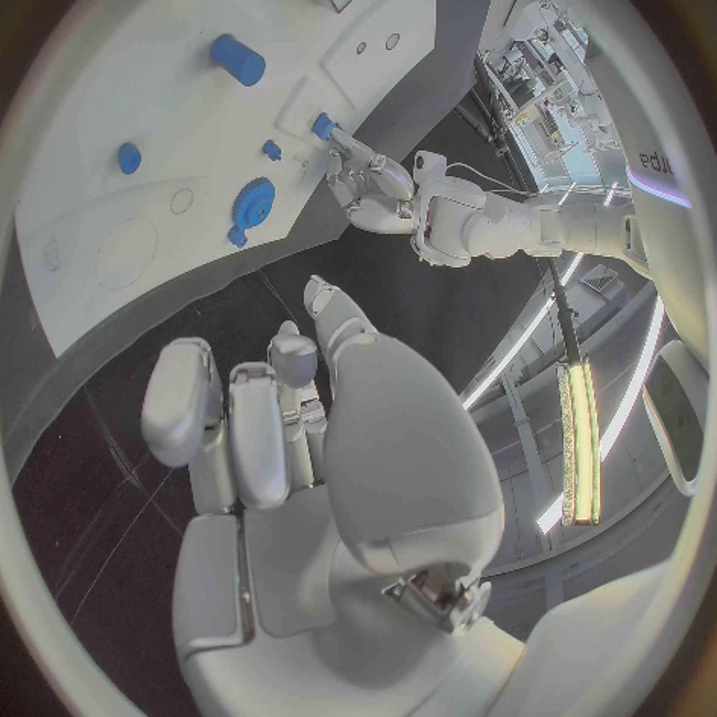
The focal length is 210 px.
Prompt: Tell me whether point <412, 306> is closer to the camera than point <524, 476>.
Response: Yes.

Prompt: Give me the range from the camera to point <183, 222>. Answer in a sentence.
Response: The depth is 14.0 centimetres.

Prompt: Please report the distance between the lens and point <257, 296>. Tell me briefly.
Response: Looks like 83.2 centimetres.

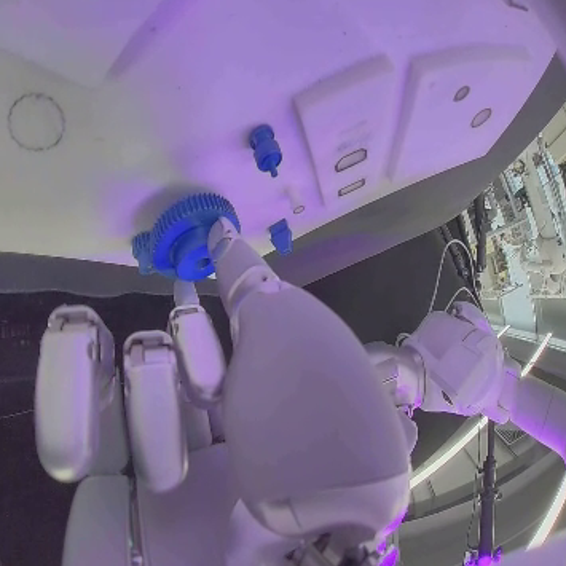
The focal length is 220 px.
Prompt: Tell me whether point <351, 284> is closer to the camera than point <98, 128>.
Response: No.

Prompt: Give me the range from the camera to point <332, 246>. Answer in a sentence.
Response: The depth is 38.8 centimetres.

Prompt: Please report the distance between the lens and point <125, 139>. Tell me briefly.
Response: Looks like 7.1 centimetres.

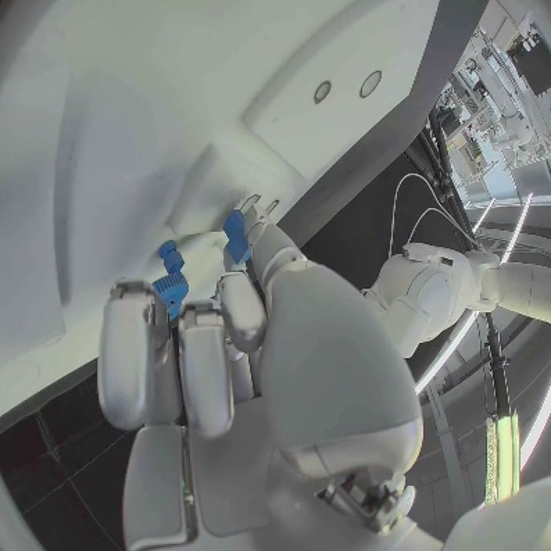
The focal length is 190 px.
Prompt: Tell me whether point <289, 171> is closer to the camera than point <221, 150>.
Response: No.

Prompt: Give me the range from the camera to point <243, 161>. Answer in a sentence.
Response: The depth is 10.8 centimetres.

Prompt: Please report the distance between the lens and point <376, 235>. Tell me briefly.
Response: Looks like 69.2 centimetres.

